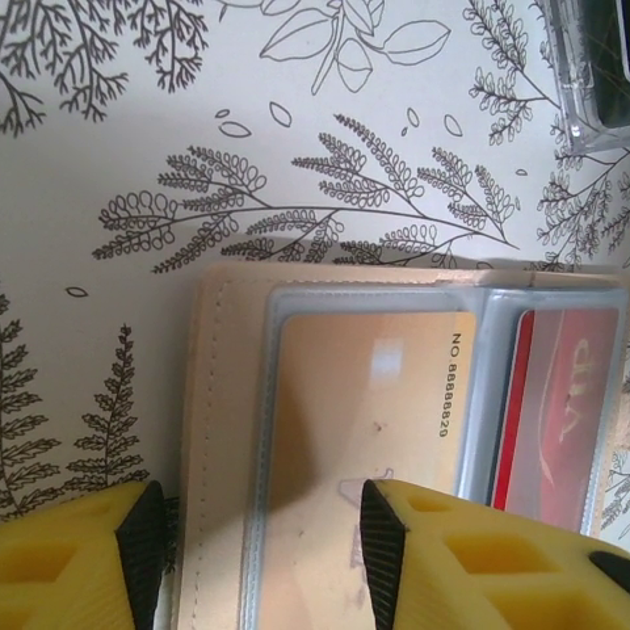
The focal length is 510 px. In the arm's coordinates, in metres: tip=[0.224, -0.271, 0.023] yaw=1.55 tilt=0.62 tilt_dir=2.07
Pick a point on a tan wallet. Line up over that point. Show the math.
Tan wallet: at (222, 394)
Where the gripper would land: (258, 499)
Gap right in the picture ~ -0.006 m
Gap up in the picture ~ 0.021 m
Picture right, in the arm's axes = (cos(yaw), sin(yaw)) = (cos(1.55), sin(1.55)) = (0.021, 1.000)
Picture up, in the arm's axes = (-sin(yaw), cos(yaw)) = (-1.000, 0.021)
Move = gap right * picture right + gap up * picture up = -0.006 * (0.021, 1.000) + 0.021 * (-1.000, 0.021) = (-0.021, -0.006) m
Goal = tip + move = (0.224, -0.271) + (-0.021, -0.006) = (0.203, -0.277) m
Length of the move = sqrt((-0.021)**2 + (-0.006)**2) = 0.022 m
Lined up before moving (within 0.02 m)? 0.022 >= 0.02, so no
